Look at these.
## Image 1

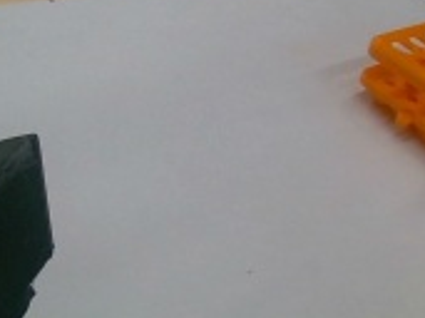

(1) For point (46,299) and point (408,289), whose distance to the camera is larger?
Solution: Farther: point (408,289)
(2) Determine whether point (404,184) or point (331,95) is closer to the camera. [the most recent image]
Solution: Point (404,184) sits closer.
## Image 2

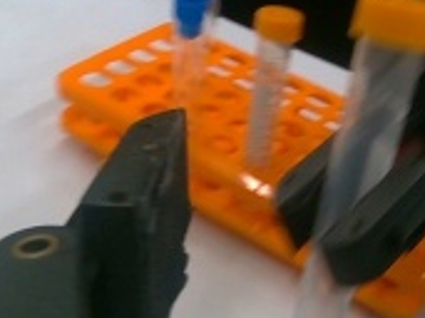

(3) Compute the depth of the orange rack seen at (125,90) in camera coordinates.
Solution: 32.7 cm, roughly.
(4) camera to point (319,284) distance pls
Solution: I'd estimate 15.2 cm.
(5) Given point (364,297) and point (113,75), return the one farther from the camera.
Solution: Point (113,75) is deeper.
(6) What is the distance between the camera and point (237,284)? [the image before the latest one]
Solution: That's 25.9 cm.
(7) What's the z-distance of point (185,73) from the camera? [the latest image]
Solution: About 27.7 cm.
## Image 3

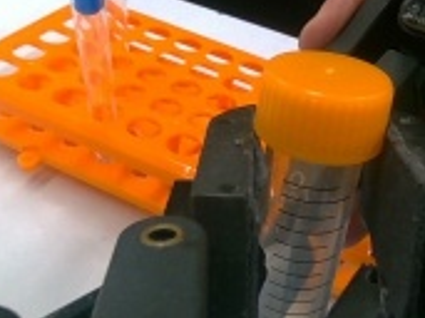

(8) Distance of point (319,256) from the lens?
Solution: Close to 9.3 cm.
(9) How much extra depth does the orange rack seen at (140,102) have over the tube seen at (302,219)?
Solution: Roughly 19.9 cm farther from the camera.
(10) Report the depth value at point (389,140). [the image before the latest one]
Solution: Looks like 14.0 cm.
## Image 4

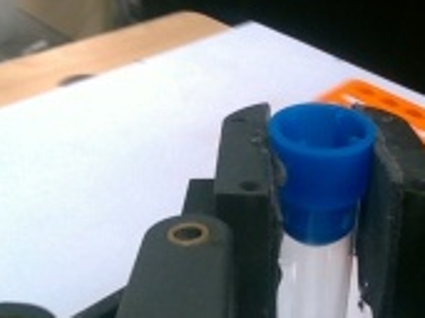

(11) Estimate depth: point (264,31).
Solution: 65.0 cm, roughly.
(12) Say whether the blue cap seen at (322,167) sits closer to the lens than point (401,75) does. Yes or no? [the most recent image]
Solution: yes
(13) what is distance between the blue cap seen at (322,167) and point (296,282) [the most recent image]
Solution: ~2.5 cm
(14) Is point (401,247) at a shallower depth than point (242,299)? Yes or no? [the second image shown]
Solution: yes
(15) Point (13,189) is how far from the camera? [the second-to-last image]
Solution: Depth: 29.8 cm.
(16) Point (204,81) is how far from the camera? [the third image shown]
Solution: 31.4 cm, roughly.
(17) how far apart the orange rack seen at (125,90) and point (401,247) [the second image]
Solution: Just about 21.9 cm.
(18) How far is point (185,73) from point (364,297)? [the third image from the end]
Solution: Approximately 14.6 cm.
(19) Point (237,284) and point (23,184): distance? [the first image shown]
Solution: That's roughly 18.9 cm.
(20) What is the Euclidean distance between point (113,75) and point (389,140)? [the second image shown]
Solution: Just about 22.7 cm.
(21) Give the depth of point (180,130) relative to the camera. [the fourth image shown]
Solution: Point (180,130) sits about 45.3 cm away.
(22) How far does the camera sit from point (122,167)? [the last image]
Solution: Approximately 40.3 cm.
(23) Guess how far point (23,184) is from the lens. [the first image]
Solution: Point (23,184) sits about 8.3 cm away.
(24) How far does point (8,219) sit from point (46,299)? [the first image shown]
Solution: I'd say 17.0 cm.
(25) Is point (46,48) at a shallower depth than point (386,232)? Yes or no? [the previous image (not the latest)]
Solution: no
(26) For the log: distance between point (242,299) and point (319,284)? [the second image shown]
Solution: 13.4 cm or so.
